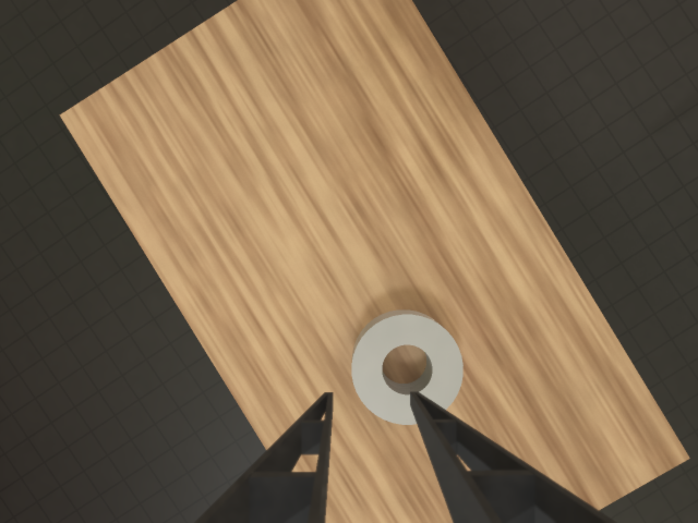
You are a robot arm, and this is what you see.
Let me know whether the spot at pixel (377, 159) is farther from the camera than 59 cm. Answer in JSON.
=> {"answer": false}
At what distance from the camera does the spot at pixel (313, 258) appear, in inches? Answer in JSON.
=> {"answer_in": 10}
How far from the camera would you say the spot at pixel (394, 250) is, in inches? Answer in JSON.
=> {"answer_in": 10}
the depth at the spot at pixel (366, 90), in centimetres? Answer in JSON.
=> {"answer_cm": 24}
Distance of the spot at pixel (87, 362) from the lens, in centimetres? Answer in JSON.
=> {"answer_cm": 25}
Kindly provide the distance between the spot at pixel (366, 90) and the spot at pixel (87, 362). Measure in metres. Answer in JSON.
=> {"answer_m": 0.27}
